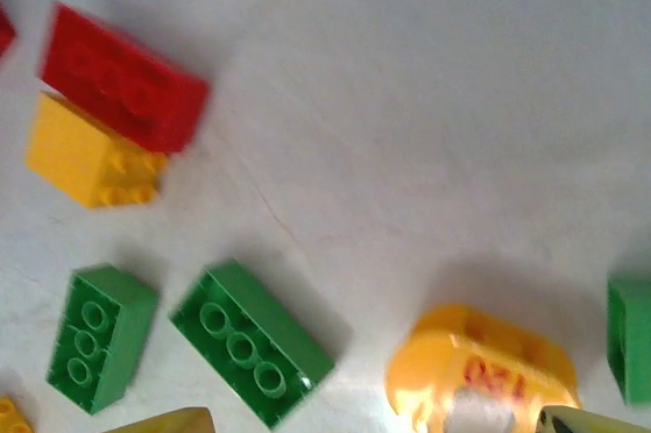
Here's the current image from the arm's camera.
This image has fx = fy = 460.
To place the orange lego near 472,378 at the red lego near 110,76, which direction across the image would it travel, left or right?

Left.

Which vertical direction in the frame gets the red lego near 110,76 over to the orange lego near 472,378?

Down.

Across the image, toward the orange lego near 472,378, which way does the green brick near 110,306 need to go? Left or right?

Right.

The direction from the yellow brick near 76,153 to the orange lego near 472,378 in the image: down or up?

Down.

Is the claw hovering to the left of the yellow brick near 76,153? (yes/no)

No.

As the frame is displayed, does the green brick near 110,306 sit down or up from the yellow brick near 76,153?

Down.

